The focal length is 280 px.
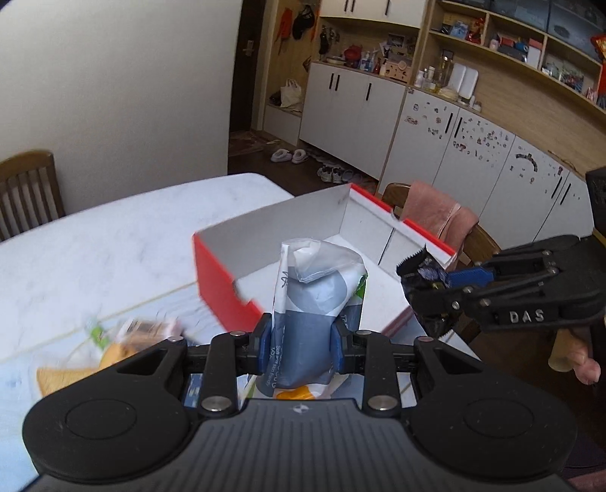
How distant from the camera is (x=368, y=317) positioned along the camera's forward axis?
390mm

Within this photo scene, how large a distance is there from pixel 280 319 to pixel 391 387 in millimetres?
68

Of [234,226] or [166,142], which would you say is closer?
[234,226]

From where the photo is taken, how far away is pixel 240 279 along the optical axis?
408 mm

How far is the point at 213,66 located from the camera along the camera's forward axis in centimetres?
103.5

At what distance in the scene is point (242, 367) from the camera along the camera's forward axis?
9.9 centimetres

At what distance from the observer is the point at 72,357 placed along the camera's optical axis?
256mm

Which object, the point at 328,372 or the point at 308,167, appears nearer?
the point at 328,372

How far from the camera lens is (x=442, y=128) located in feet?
5.20

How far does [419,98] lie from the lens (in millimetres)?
1622

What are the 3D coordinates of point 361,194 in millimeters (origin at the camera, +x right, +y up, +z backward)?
(100, 95, -454)

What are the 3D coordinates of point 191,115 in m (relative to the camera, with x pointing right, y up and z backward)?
(-0.499, 0.627, -1.129)

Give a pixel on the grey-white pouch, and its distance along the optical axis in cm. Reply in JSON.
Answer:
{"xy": [314, 299], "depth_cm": 13.4}

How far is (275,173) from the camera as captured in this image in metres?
2.41

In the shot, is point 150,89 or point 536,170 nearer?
point 150,89

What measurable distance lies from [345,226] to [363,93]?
1.90 m

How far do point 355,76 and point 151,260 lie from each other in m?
2.17

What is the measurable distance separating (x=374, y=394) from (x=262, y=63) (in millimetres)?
3286
